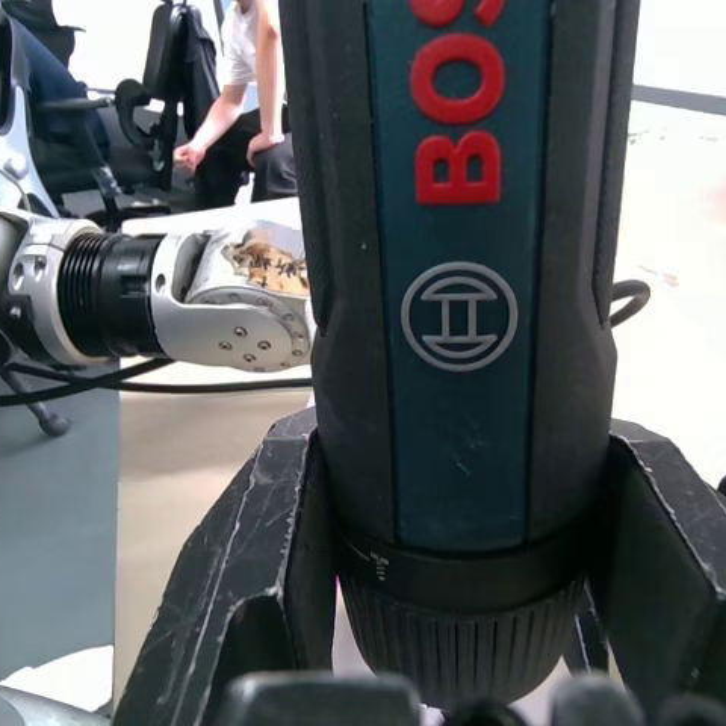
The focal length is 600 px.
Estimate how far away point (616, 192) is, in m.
0.06
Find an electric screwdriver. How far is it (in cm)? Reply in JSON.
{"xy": [462, 124], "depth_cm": 5.6}
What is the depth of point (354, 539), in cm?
7.5
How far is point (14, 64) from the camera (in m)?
1.00
